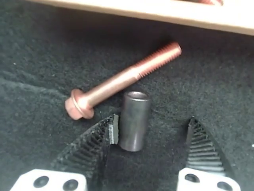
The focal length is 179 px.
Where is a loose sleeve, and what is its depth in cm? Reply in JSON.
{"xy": [134, 121], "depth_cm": 12.6}
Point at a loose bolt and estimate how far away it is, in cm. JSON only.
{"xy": [119, 83], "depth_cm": 12.4}
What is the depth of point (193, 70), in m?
0.126
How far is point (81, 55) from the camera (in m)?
0.131
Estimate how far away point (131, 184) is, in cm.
15.7
